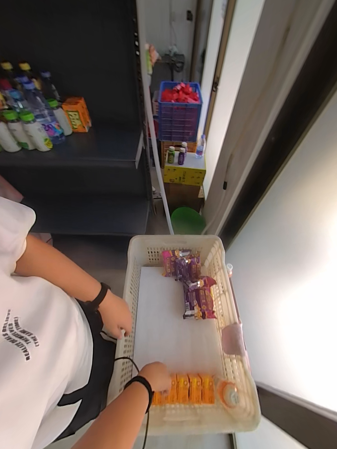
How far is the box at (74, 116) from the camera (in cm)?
74.1
